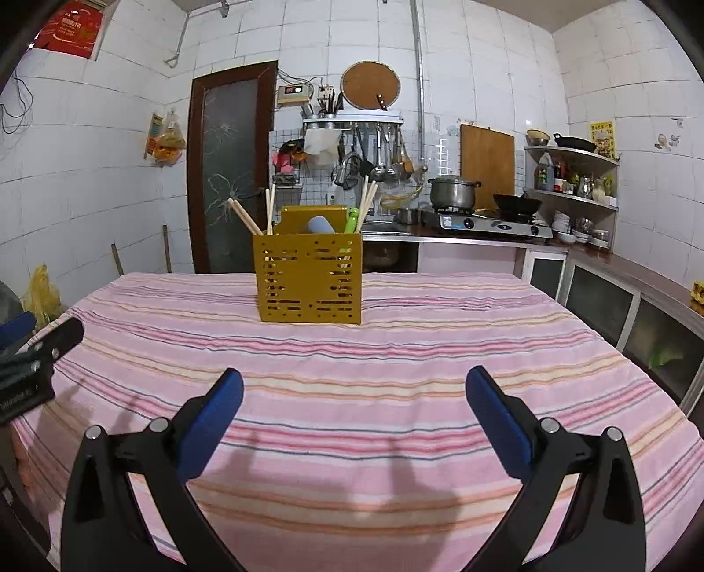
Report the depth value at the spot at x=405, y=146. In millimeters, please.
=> 1469 mm.
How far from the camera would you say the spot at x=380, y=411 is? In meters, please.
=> 0.224 m.
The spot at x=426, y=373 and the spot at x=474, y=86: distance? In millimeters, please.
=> 1965 mm.
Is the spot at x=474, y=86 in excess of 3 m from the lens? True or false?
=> False.
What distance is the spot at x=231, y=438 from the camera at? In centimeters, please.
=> 18.2 cm.
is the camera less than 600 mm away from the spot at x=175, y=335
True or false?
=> True.
